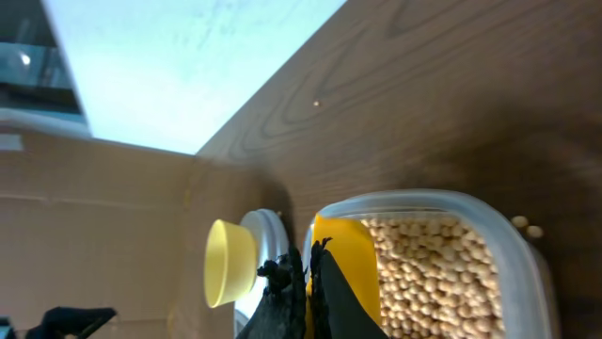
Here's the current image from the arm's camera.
### What's the camera's distance to the surface at (451, 298)? No need to be exact.
In this image, the depth of the surface at (451, 298) is roughly 16 centimetres.

### Estimate the distance that separates the surface at (451, 298) and the surface at (280, 44). No need to be exact.
The real-world distance between the surface at (451, 298) and the surface at (280, 44) is approximately 44 centimetres.

### Straight-line distance, the surface at (39, 226) to the surface at (272, 44)? No need to be exact.
The surface at (39, 226) and the surface at (272, 44) are 97 centimetres apart.

### Taking depth into account, what's the distance between the surface at (44, 188) and the surface at (269, 124)? No need to be exact.
The Euclidean distance from the surface at (44, 188) to the surface at (269, 124) measures 88 centimetres.

### Report the depth value at the surface at (269, 124). No need to be exact.
Looking through the camera, the surface at (269, 124) is about 56 centimetres away.

